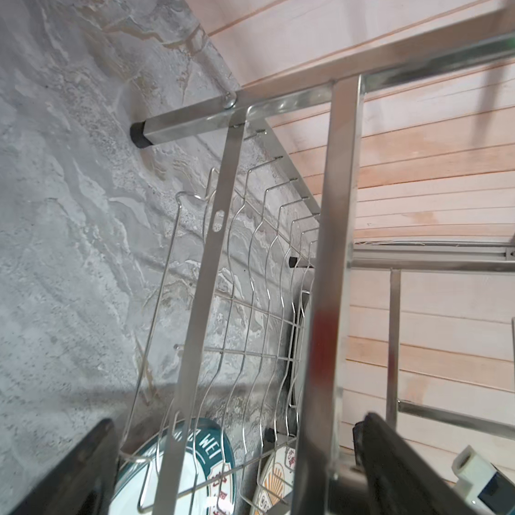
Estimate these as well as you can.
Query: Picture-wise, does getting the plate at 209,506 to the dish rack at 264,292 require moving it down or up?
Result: up
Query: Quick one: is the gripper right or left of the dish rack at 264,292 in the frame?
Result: left
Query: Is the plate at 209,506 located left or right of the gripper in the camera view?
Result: left
